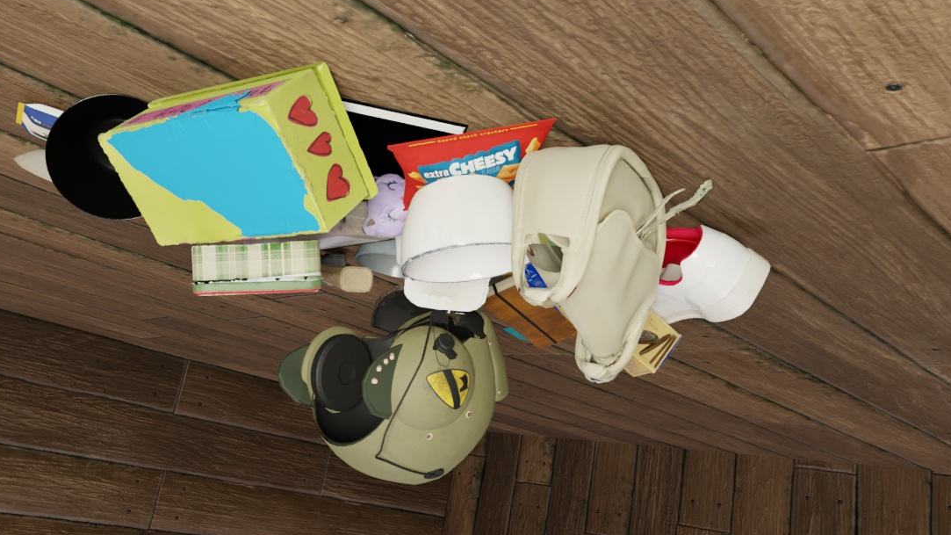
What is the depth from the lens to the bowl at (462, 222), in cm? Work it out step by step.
Opposite edges: (399, 237), (512, 236)
Actual size parallel to the image plane ≈ 9.5 cm
Size in pixels = sqrt((512 - 399)^2 + (237 - 236)^2) = 113 px
Focal length ≈ 810 px
Distance = focal length * actual size / size in pixels = 810 * 9.5 / 113 = 68.1 cm
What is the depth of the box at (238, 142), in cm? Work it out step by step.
Opposite edges: (126, 191), (357, 138)
Actual size parallel to the image plane ≈ 20.1 cm
Size in pixels = sqrt((357 - 126)^2 + (191 - 138)^2) = 237 px
Distance = focal length * actual size / size in pixels = 810 * 20.1 / 237 = 68.7 cm
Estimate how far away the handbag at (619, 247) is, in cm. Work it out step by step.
Opposite edges: (703, 182), (610, 381)
Actual size parallel to the image plane ≈ 18.0 cm
Size in pixels = sqrt((703 - 610)^2 + (381 - 182)^2) = 220 px
Distance = focal length * actual size / size in pixels = 810 * 18.0 / 220 = 66.3 cm
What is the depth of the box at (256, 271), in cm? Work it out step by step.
Opposite edges: (192, 271), (321, 265)
Actual size parallel to the image plane ≈ 12.8 cm
Size in pixels = sqrt((321 - 192)^2 + (271 - 265)^2) = 129 px
Distance = focal length * actual size / size in pixels = 810 * 12.8 / 129 = 80.4 cm
